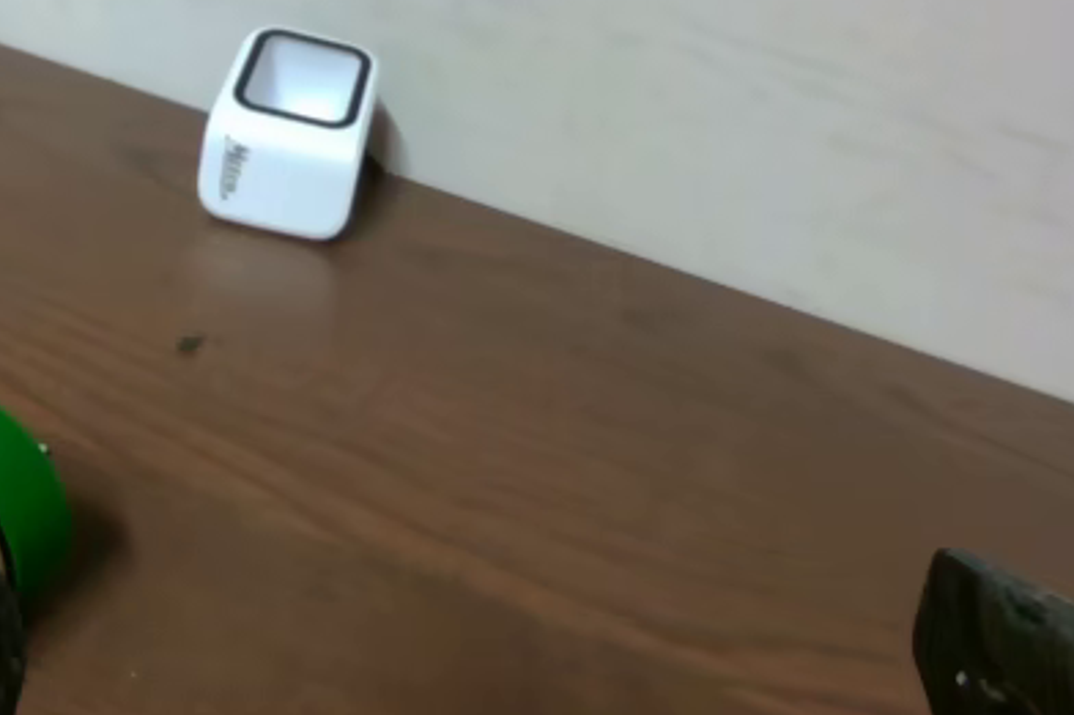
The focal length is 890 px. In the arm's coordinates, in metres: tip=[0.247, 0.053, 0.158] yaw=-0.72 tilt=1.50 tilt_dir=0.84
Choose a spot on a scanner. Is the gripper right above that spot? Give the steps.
Scanner: at (291, 135)
Where the gripper would land: below the picture
Gap right in the picture ≈ -0.073 m
Gap up in the picture ≈ 0.394 m
Picture right, in the arm's axes = (cos(yaw), sin(yaw)) = (cos(-0.72), sin(-0.72)) = (0.752, -0.659)
Picture up, in the arm's axes = (-sin(yaw), cos(yaw)) = (0.659, 0.752)
Move = gap right * picture right + gap up * picture up = -0.073 * (0.752, -0.659) + 0.394 * (0.659, 0.752) = (0.205, 0.344) m
New position = tip + move = (0.247, 0.053) + (0.205, 0.344) = (0.452, 0.397) m
Distance to move = sqrt(0.205^2 + 0.344^2) = 0.400 m
Lined up (within 0.02 m)? 0.400 >= 0.02, so no
